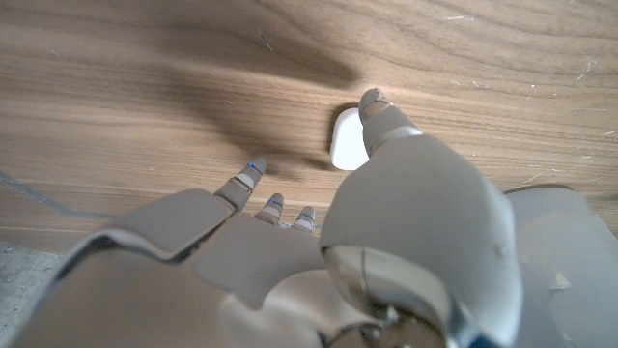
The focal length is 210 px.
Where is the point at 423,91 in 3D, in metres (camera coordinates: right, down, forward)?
(0.079, -0.059, 0.153)

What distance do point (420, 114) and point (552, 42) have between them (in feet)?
0.251

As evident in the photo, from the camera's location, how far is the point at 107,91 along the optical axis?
0.152 meters

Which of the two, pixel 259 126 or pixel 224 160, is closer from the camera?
pixel 259 126

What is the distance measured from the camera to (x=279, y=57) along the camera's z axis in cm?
13.4

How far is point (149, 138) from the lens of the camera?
0.191 meters

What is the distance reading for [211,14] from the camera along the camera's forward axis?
11.5cm

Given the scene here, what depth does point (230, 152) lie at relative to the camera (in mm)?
207

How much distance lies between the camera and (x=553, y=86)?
151 mm

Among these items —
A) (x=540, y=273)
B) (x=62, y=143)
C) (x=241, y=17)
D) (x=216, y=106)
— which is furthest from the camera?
(x=540, y=273)

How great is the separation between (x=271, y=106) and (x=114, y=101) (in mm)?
116

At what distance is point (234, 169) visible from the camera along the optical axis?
0.231 meters

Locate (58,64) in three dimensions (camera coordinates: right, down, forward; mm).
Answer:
(-162, -69, 136)

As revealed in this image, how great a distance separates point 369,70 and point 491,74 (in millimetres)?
83

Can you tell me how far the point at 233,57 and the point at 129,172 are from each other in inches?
7.54

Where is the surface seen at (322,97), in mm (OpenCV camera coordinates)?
(6, -57, 157)

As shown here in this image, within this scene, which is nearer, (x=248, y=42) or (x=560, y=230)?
(x=248, y=42)

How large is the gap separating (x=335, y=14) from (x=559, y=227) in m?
0.316

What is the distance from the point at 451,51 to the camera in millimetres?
131

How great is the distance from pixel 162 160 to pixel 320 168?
0.161m

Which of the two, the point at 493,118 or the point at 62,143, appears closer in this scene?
the point at 493,118

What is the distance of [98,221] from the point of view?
34.7 centimetres

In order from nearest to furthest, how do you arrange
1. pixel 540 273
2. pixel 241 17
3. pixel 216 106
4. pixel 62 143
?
pixel 241 17 → pixel 216 106 → pixel 62 143 → pixel 540 273
